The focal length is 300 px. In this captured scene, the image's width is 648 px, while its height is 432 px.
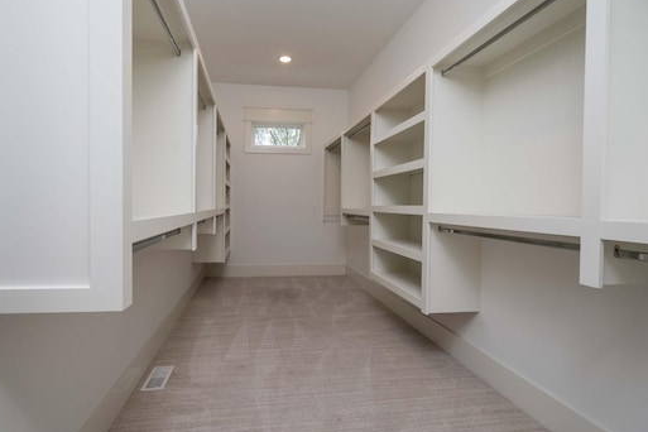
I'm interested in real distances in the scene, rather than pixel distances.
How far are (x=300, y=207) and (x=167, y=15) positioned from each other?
309 cm

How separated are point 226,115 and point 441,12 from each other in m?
2.63

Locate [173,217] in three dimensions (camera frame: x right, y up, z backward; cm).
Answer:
(-56, -1, -103)

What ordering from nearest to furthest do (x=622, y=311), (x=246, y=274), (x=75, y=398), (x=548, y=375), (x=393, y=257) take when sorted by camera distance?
(x=75, y=398)
(x=622, y=311)
(x=548, y=375)
(x=393, y=257)
(x=246, y=274)

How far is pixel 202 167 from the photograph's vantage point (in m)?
1.97

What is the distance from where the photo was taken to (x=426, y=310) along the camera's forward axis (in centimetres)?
166

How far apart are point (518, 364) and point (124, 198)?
183cm

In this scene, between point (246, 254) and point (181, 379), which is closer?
point (181, 379)

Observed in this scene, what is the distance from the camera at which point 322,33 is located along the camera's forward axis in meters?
2.71

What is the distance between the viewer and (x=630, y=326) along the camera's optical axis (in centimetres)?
115

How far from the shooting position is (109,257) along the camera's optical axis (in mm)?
621

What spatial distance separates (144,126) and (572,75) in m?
1.78

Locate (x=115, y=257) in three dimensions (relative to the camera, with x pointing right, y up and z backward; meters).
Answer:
(-0.47, -0.09, -0.62)

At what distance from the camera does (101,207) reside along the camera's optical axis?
62 centimetres

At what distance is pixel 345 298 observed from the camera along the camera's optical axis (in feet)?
10.3

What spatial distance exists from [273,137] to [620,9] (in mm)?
3557

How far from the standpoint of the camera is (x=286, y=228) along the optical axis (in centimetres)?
406

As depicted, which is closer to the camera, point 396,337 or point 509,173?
point 509,173

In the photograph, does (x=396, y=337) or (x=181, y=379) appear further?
(x=396, y=337)

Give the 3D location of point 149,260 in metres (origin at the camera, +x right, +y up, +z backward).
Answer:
(-1.03, -0.26, -1.65)

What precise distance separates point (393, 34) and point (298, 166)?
1880 millimetres

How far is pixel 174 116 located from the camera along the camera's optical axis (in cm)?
122

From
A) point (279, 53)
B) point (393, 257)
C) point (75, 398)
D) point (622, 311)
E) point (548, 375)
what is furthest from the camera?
point (279, 53)
